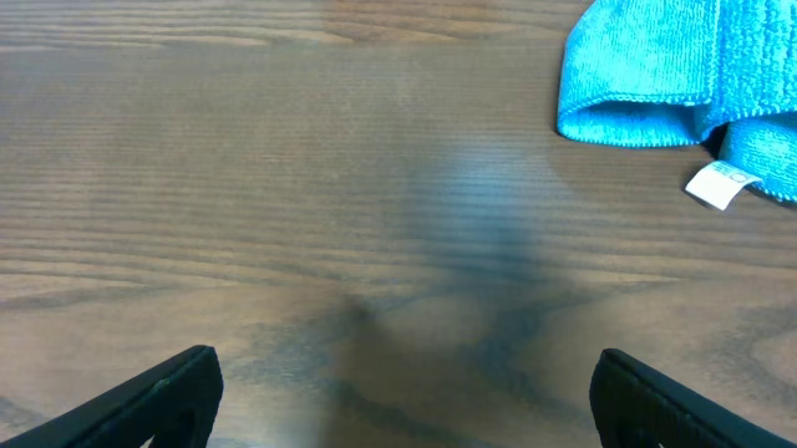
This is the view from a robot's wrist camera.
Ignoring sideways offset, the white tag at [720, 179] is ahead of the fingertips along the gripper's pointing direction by 135 millimetres.
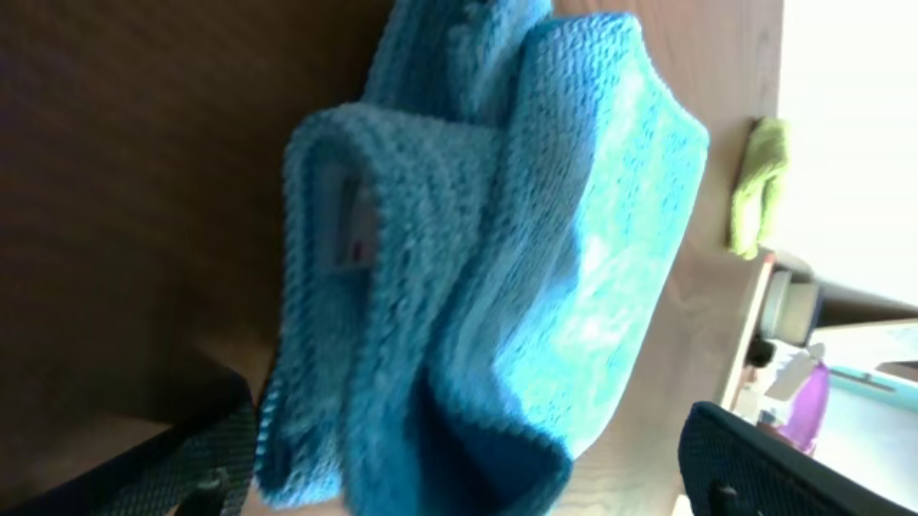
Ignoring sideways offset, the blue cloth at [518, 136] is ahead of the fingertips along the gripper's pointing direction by 22 millimetres.
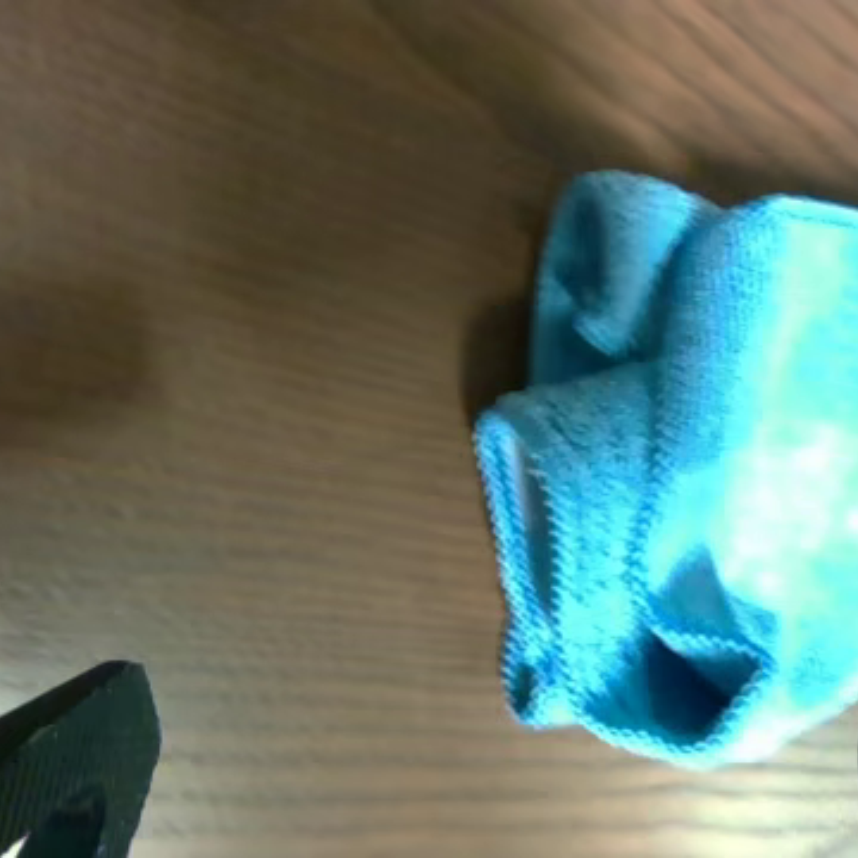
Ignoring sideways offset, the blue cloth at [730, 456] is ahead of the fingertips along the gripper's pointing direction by 75 millimetres.
